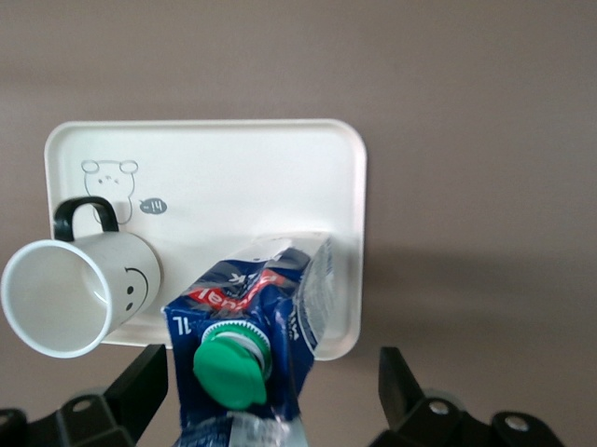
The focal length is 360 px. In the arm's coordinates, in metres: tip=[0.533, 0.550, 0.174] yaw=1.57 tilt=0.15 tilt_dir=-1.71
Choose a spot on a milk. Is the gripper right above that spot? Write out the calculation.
Milk: pixel (253, 318)
Going straight down, the gripper lands at: (277, 356)
Error right in the image ~ -0.006 m
Error up in the image ~ 0.024 m
Image right, in the arm's axes = (cos(yaw), sin(yaw)) = (cos(1.57), sin(1.57)) = (0.001, 1.000)
Image up, in the arm's axes = (-sin(yaw), cos(yaw)) = (-1.000, 0.001)
Move = error right * image right + error up * image up = -0.006 * (0.001, 1.000) + 0.024 * (-1.000, 0.001) = (-0.024, -0.006) m
New position = tip + move = (0.533, 0.550) + (-0.024, -0.006) = (0.509, 0.544) m
Distance to move = sqrt((-0.024)**2 + (-0.006)**2) = 0.025 m
Lined up (within 0.02 m)? 0.025 >= 0.02, so no
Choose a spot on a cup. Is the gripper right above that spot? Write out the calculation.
Cup: pixel (85, 290)
Going straight down, the gripper lands at: (277, 356)
Error right in the image ~ -0.223 m
Error up in the image ~ -0.018 m, ignoring height (the point only appears above the landing spot because of the viewpoint)
Image right, in the arm's axes = (cos(yaw), sin(yaw)) = (cos(1.57), sin(1.57)) = (0.001, 1.000)
Image up, in the arm's axes = (-sin(yaw), cos(yaw)) = (-1.000, 0.001)
Move = error right * image right + error up * image up = -0.223 * (0.001, 1.000) + (-0.018) * (-1.000, 0.001) = (0.018, -0.223) m
New position = tip + move = (0.533, 0.550) + (0.018, -0.223) = (0.551, 0.327) m
Distance to move = sqrt(0.018**2 + (-0.223)**2) = 0.224 m
Lined up (within 0.02 m)? 0.224 >= 0.02, so no
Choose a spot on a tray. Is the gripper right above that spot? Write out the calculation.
Tray: pixel (234, 158)
Going straight down, the gripper lands at: (277, 356)
Error right in the image ~ -0.073 m
Error up in the image ~ 0.105 m
Image right, in the arm's axes = (cos(yaw), sin(yaw)) = (cos(1.57), sin(1.57)) = (0.001, 1.000)
Image up, in the arm's axes = (-sin(yaw), cos(yaw)) = (-1.000, 0.001)
Move = error right * image right + error up * image up = -0.073 * (0.001, 1.000) + 0.105 * (-1.000, 0.001) = (-0.105, -0.073) m
New position = tip + move = (0.533, 0.550) + (-0.105, -0.073) = (0.428, 0.477) m
Distance to move = sqrt((-0.105)**2 + (-0.073)**2) = 0.128 m
Lined up (within 0.02 m)? 0.128 >= 0.02, so no
